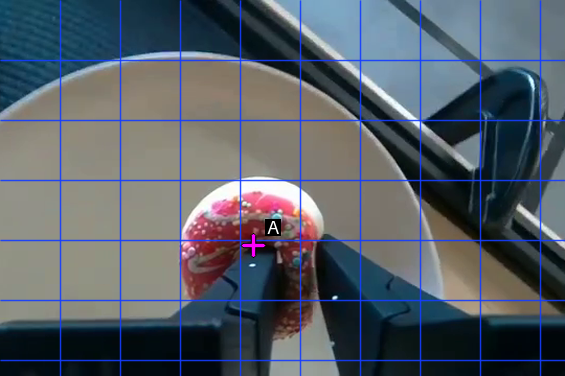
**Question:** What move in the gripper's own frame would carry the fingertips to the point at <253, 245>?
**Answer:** 14 mm to the left, 8 mm up, 14 mm back

